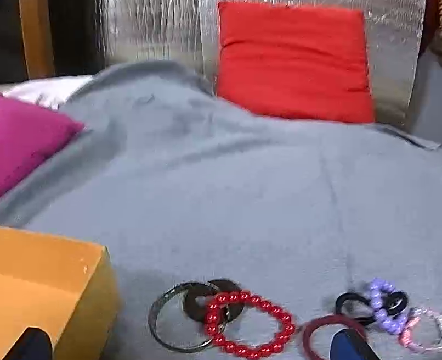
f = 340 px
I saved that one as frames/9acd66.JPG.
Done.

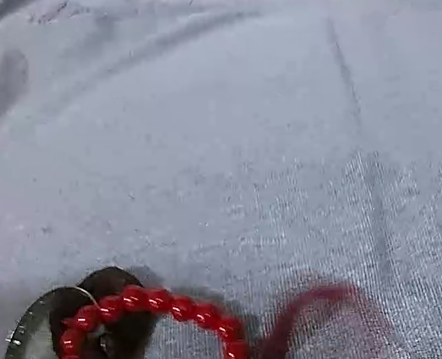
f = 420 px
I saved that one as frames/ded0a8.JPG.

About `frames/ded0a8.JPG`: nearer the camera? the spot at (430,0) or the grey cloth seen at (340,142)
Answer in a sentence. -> I'd say the grey cloth seen at (340,142).
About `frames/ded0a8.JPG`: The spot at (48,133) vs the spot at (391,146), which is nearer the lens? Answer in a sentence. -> The closer one is the spot at (391,146).
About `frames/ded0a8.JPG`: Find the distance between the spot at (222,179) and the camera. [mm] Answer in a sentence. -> I'd estimate 198 millimeters.
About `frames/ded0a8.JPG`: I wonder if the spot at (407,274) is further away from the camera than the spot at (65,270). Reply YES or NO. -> NO
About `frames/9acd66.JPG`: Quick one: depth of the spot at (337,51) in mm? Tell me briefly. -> About 802 millimeters.
